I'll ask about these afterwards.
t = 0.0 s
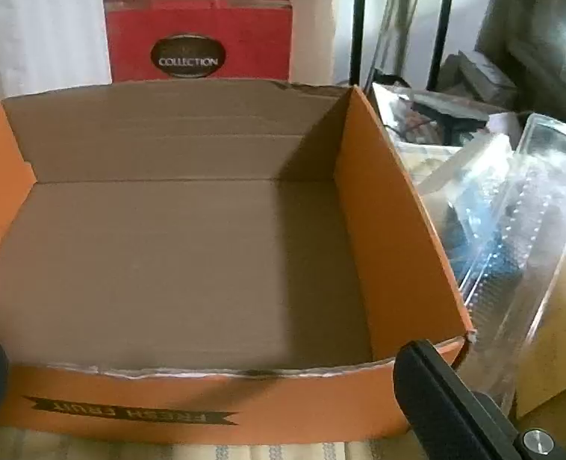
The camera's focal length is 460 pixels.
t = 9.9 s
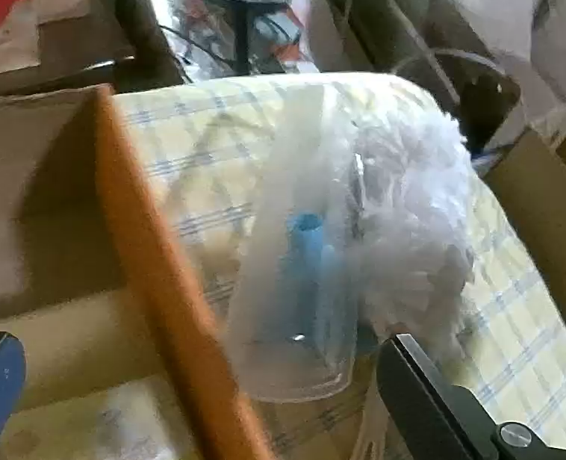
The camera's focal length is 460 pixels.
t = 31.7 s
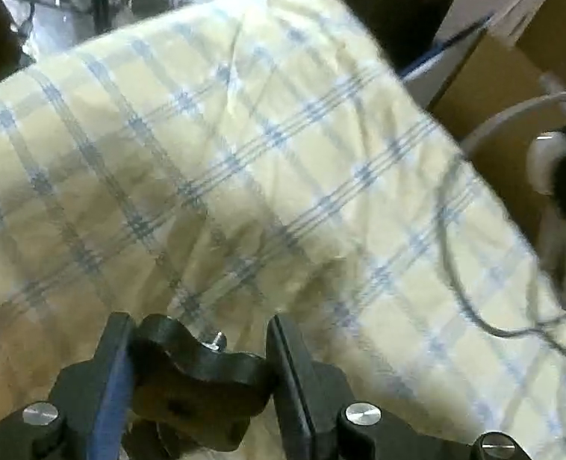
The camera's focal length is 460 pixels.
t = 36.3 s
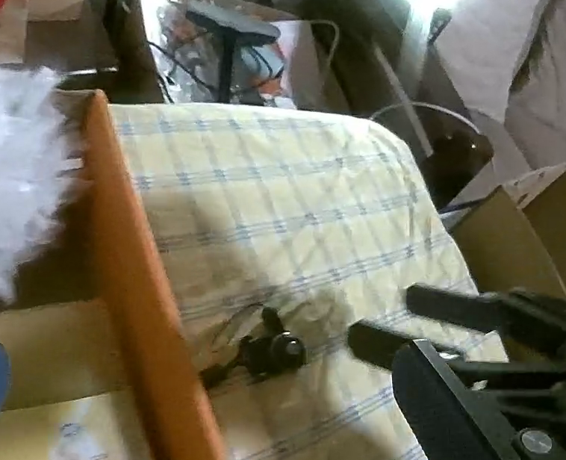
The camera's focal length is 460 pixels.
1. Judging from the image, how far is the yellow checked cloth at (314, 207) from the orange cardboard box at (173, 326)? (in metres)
approx. 0.218 m
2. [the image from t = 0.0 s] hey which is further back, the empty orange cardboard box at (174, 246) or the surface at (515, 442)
the empty orange cardboard box at (174, 246)
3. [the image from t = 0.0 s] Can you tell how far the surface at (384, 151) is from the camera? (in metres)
approx. 0.284 m
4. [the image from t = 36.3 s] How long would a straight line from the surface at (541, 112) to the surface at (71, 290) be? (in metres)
approx. 1.547 m
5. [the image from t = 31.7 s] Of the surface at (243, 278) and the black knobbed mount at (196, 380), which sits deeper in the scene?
the surface at (243, 278)
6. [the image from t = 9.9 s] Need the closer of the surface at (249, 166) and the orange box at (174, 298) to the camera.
the orange box at (174, 298)
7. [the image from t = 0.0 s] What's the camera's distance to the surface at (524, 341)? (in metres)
approx. 0.257 m
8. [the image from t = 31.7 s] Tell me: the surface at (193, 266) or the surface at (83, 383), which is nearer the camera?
the surface at (83, 383)
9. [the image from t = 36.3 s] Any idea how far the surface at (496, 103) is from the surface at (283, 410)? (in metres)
approx. 1.124 m
